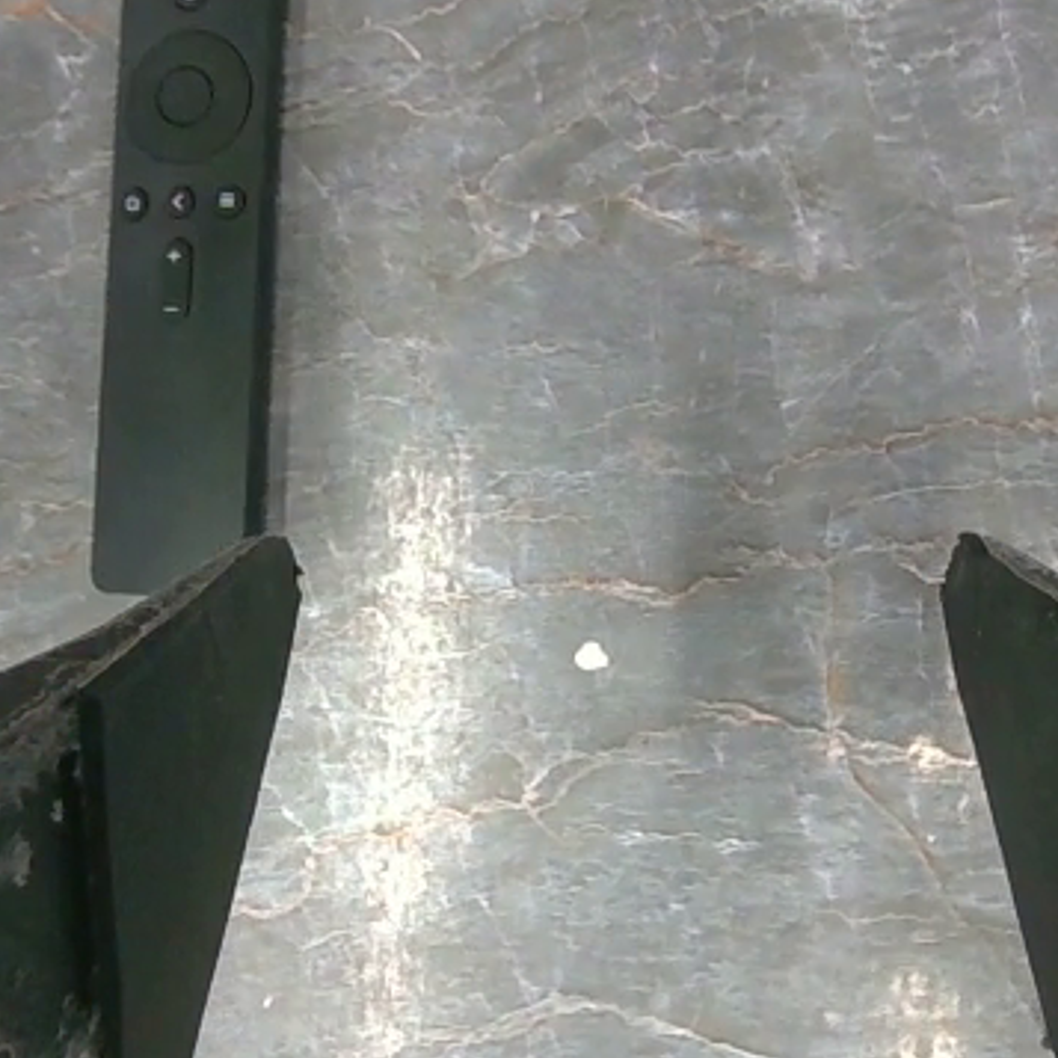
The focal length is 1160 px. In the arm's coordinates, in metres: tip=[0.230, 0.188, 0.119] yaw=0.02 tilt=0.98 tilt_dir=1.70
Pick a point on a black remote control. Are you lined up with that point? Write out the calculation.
Black remote control: pixel (205, 16)
Where the gripper would land, going straight down: (693, 551)
Gap right in the picture ≈ -0.111 m
Gap up in the picture ≈ 0.125 m
Picture right, in the arm's axes = (cos(yaw), sin(yaw)) = (cos(0.02), sin(0.02)) = (1.000, 0.020)
Picture up, in the arm's axes = (-sin(yaw), cos(yaw)) = (-0.020, 1.000)
Move = gap right · picture right + gap up · picture up = -0.111 · (1.000, 0.020) + 0.125 · (-0.020, 1.000) = (-0.114, 0.123) m
Goal = tip + move = (0.230, 0.188) + (-0.114, 0.123) = (0.116, 0.311) m
Length of the move = √((-0.114)² + 0.123²) = 0.168 m
Lined up (within 0.02 m)? 0.168 ≥ 0.02, so no
